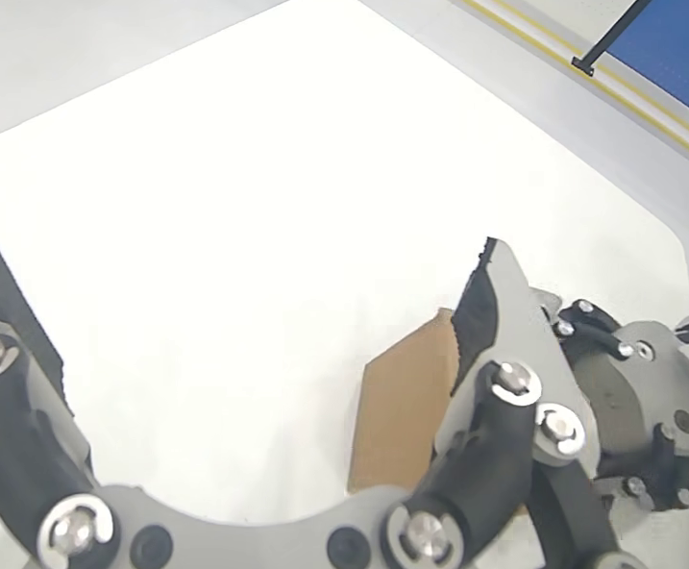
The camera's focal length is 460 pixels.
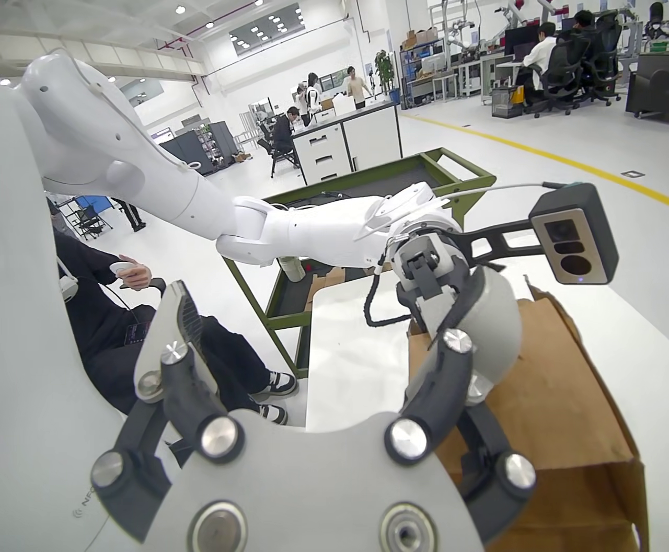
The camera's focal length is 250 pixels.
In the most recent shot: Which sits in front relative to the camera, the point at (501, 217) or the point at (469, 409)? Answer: That would be the point at (469, 409).
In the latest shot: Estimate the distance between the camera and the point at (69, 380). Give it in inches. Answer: The camera is 8.6 inches from the point at (69, 380).
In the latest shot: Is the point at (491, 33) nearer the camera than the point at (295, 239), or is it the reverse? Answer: The nearer one is the point at (295, 239).
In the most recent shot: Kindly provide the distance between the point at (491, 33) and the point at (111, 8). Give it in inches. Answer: My estimate is 260.2 inches.
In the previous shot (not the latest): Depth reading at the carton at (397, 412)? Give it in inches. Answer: It's roughly 10.2 inches from the lens.
